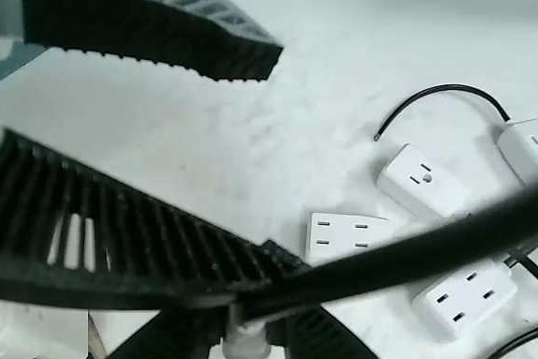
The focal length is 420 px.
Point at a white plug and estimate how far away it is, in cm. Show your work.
Pixel: (465, 297)
Endpoints: (426, 324), (508, 268)
Apparent size = √((508 − 426)² + (324 − 268)²) = 99 px
Actual size ≈ 5.6 cm
Distance = focal length × actual size / apparent size = 420 × 5.6 / 99 = 23.8 cm
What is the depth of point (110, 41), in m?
0.10
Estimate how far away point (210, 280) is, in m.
0.09
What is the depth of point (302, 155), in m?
0.29
